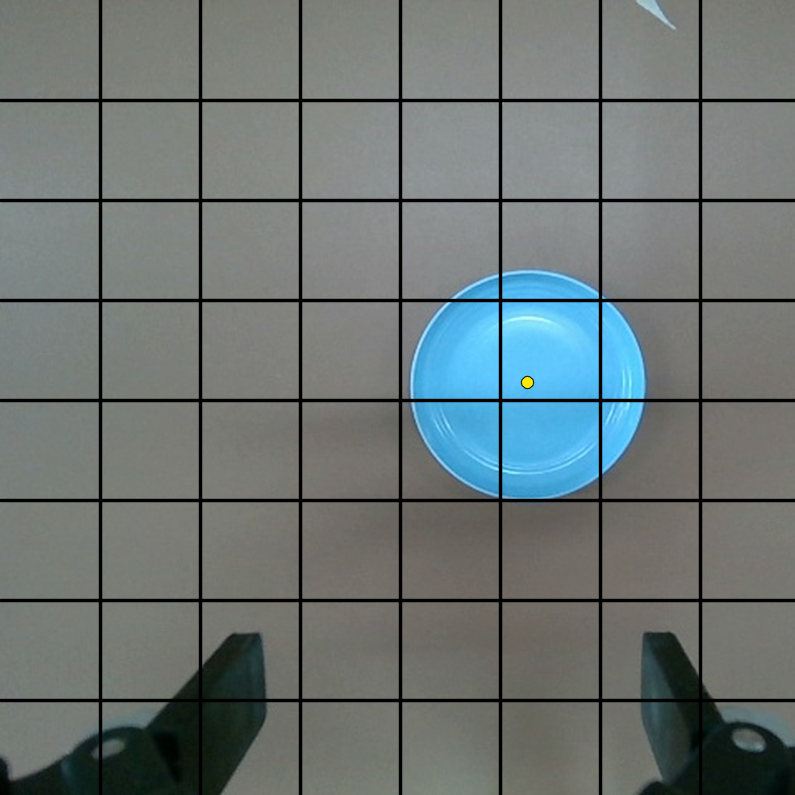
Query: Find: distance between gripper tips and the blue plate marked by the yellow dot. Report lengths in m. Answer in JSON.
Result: {"value_m": 0.403}
